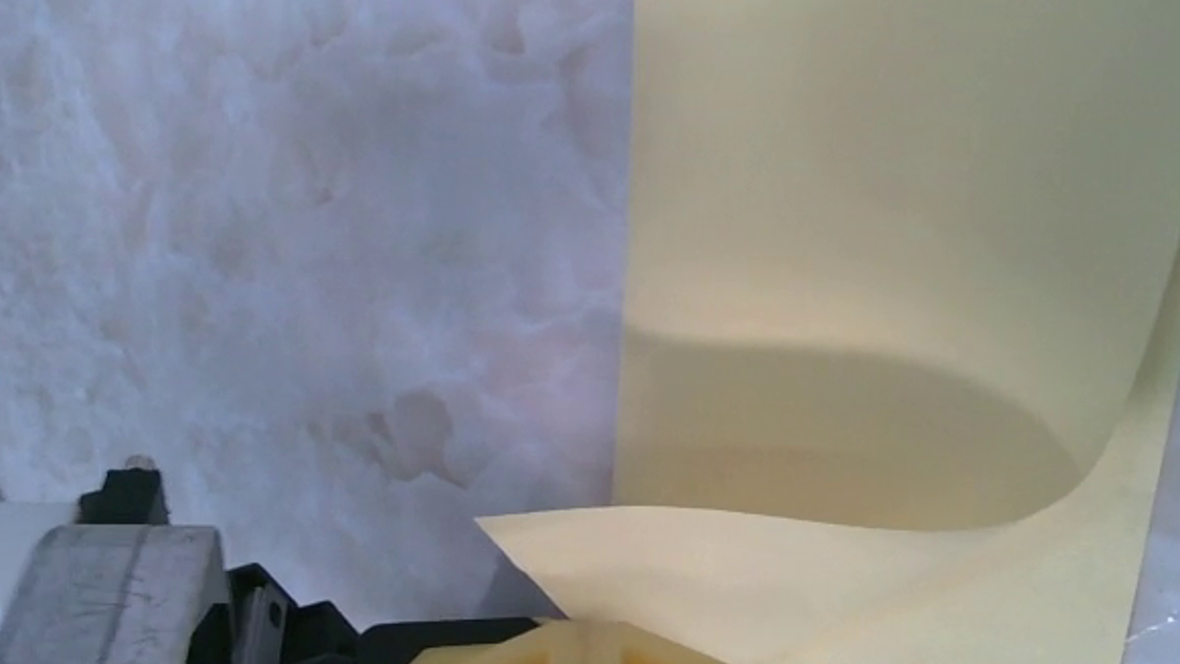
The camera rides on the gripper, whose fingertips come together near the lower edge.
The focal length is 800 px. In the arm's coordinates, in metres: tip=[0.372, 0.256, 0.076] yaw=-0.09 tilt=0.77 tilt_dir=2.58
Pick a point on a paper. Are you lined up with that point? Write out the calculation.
Paper: at (930, 88)
Going straight down, the gripper lands at: (750, 566)
Error right in the image ≈ 0.014 m
Error up in the image ≈ 0.074 m
Image right, in the arm's axes = (cos(yaw), sin(yaw)) = (cos(-0.09), sin(-0.09)) = (0.996, -0.090)
Image up, in the arm's axes = (-sin(yaw), cos(yaw)) = (0.090, 0.996)
Move = error right × image right + error up × image up = 0.014 × (0.996, -0.090) + 0.074 × (0.090, 0.996) = (0.021, 0.072) m
Target = tip + move = (0.372, 0.256) + (0.021, 0.072) = (0.393, 0.328) m
Distance to move = √(0.021² + 0.072²) = 0.075 m
Lined up (within 0.02 m)? 0.075 ≥ 0.02, so no
